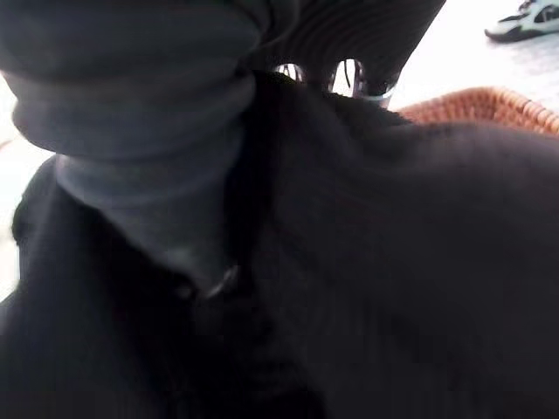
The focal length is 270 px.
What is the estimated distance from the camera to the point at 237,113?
0.239 ft

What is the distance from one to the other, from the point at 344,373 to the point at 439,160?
0.190 feet

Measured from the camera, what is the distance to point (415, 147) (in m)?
0.075

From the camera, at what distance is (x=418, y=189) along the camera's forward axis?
70 mm

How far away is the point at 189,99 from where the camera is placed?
2.45 inches

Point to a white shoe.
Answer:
[525,21]

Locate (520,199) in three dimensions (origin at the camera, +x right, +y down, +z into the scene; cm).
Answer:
(5.7, -0.5, 6.3)

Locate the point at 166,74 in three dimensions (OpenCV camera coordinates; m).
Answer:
(-0.021, -0.030, 0.057)

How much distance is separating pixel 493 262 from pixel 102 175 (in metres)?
0.093

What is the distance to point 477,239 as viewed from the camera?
0.063 meters

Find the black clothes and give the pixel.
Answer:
(394, 263)

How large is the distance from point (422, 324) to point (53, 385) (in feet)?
0.268

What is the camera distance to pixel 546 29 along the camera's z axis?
65.9 cm

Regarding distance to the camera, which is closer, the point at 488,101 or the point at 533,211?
the point at 533,211

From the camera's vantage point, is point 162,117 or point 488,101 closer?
point 162,117

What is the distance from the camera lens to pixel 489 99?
0.705 ft

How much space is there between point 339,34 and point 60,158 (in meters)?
0.079

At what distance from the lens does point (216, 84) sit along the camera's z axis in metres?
0.065

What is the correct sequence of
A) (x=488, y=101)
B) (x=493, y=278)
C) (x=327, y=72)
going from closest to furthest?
(x=493, y=278), (x=327, y=72), (x=488, y=101)
